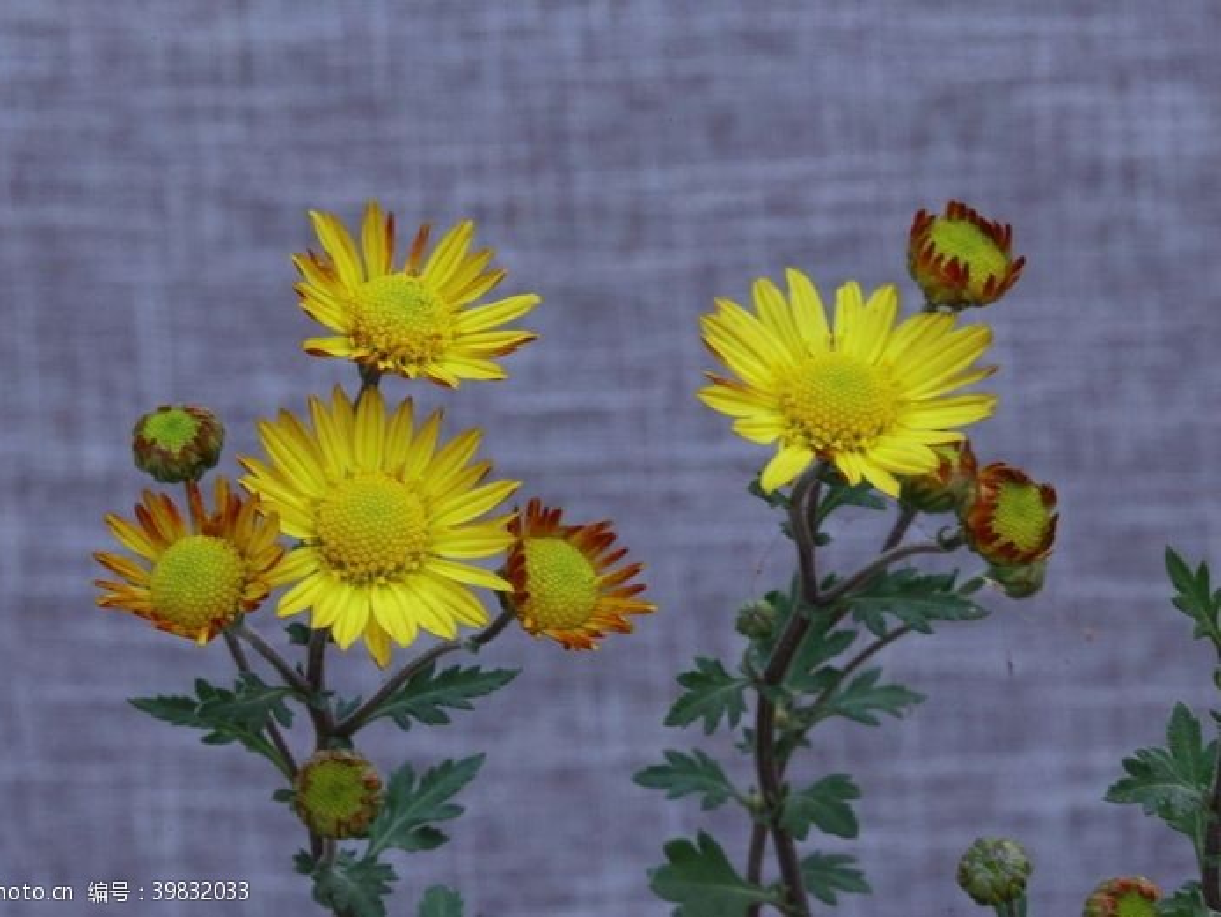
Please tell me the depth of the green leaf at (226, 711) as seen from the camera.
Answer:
About 41 cm
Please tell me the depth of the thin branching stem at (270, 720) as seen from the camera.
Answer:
About 42 cm
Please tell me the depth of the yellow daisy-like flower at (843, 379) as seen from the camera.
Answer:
About 42 cm
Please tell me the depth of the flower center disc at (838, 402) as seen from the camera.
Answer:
About 41 cm
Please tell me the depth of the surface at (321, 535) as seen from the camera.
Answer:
About 41 cm
